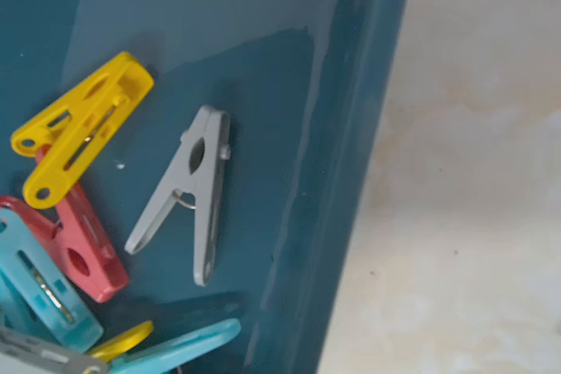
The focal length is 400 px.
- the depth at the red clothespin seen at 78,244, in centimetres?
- 15.2 centimetres.
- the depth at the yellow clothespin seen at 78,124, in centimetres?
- 14.6 centimetres.
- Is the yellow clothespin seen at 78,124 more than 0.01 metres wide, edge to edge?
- Yes.
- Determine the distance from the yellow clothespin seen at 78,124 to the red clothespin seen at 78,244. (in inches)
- 1.7 inches.
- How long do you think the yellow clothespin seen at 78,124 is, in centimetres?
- 5.7 centimetres.
